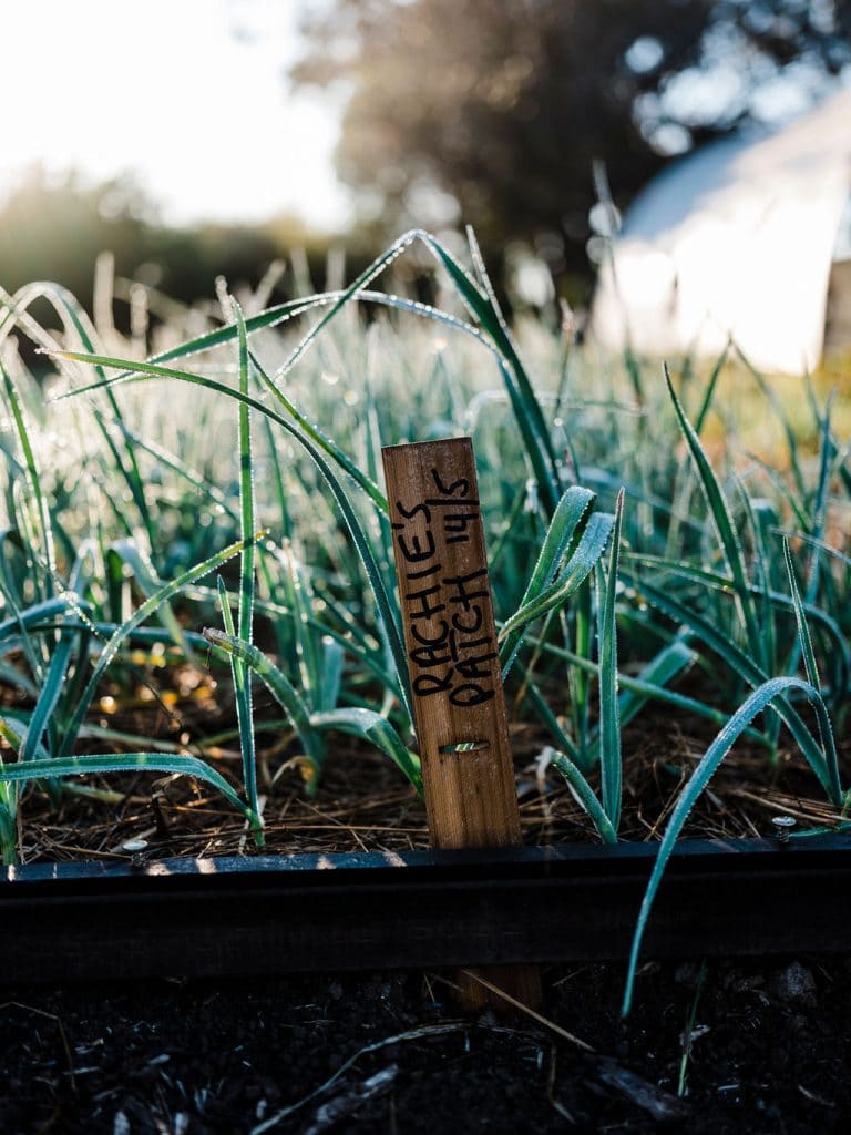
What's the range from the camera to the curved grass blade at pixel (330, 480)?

623 mm

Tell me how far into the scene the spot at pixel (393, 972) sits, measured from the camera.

642 mm

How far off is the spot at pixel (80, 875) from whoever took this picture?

635 mm

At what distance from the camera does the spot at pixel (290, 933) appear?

630 mm

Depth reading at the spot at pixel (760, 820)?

721 mm

